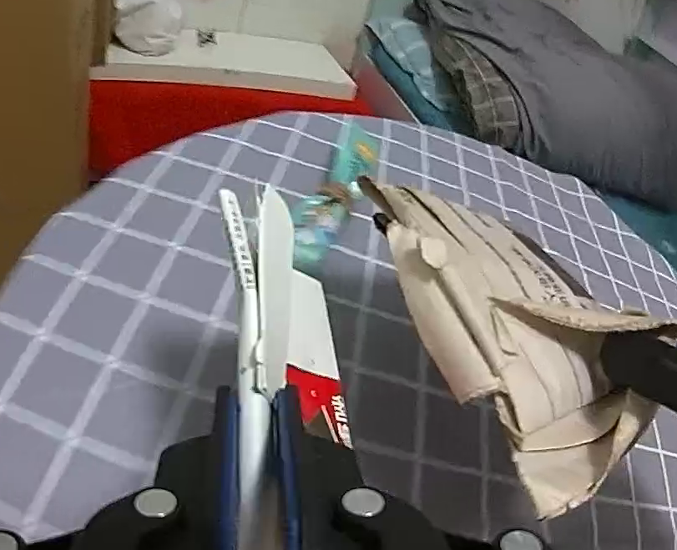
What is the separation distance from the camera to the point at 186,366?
0.205 meters

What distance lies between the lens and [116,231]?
0.247m

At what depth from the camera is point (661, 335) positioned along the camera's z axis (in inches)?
6.11

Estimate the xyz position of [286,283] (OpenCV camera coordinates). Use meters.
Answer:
(-0.014, 0.002, 0.136)

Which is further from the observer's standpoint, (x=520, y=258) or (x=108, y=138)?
(x=108, y=138)

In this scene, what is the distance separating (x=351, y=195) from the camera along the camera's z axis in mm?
329

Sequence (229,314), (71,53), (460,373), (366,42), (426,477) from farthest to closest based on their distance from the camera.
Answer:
1. (366,42)
2. (71,53)
3. (229,314)
4. (426,477)
5. (460,373)

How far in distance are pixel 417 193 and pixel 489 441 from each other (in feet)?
0.389

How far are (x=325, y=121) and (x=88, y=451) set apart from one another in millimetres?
309

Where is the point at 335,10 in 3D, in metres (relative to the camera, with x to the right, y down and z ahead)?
(0.015, -0.804, 1.423)

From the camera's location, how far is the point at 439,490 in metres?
0.199

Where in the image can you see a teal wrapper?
(335, 191)

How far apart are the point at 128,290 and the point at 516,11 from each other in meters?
1.467

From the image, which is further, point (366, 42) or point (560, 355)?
point (366, 42)

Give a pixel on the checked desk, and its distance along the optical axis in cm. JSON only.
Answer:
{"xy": [97, 350], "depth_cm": 19.5}

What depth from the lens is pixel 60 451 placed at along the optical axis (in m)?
0.159

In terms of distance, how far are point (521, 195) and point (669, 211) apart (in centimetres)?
126.9

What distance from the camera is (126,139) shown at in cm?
116.6

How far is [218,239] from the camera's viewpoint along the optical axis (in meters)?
0.265
